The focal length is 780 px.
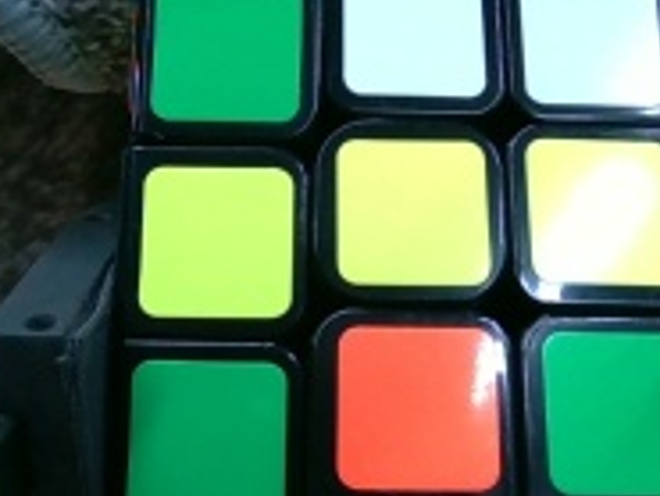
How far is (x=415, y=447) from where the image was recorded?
0.08m

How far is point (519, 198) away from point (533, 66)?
17 mm

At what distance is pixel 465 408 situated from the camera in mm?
83

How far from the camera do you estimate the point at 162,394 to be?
0.08 metres

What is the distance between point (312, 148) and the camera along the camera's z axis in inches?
3.61

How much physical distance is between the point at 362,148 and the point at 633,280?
3.4 cm

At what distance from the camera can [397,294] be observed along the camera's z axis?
0.09m

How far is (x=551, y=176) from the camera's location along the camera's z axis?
0.295ft

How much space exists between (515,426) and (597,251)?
0.02 meters

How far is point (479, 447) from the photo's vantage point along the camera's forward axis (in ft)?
0.27

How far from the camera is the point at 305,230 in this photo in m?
0.09

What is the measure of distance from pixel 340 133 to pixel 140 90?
24 millimetres

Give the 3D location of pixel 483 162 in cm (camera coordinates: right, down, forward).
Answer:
(1.8, -1.0, 9.0)

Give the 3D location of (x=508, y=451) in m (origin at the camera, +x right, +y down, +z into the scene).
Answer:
(0.019, 0.021, 0.082)

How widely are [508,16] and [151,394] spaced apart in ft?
0.20

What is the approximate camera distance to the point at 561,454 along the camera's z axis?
0.269 feet

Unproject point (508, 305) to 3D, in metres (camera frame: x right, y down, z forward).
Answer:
(0.020, 0.006, 0.087)
